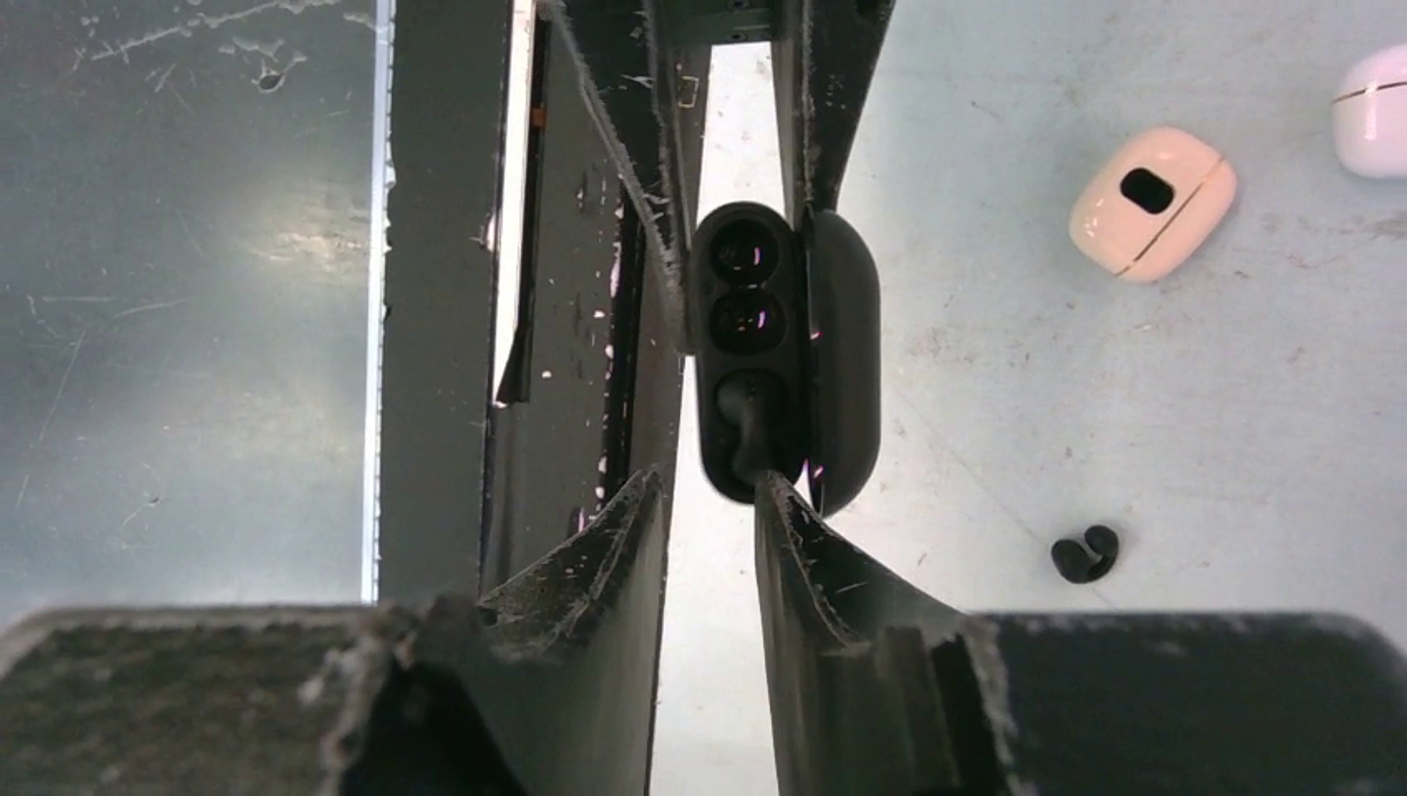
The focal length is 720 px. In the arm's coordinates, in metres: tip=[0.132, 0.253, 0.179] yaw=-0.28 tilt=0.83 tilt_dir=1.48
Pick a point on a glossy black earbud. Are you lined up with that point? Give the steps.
Glossy black earbud: at (1087, 556)
Spot straight below the gripper: (715, 475)
Error right in the image ~ 0.122 m
Error up in the image ~ -0.059 m
Image right, in the arm's axes = (cos(yaw), sin(yaw)) = (cos(-0.28), sin(-0.28)) = (0.961, -0.276)
Image up, in the arm's axes = (-sin(yaw), cos(yaw)) = (0.276, 0.961)
Move = error right * image right + error up * image up = 0.122 * (0.961, -0.276) + (-0.059) * (0.276, 0.961) = (0.101, -0.090) m
New position = tip + move = (0.132, 0.253) + (0.101, -0.090) = (0.233, 0.163) m
Length of the move = sqrt(0.101**2 + (-0.090)**2) = 0.135 m
Lined up (within 0.02 m)? 0.135 >= 0.02, so no
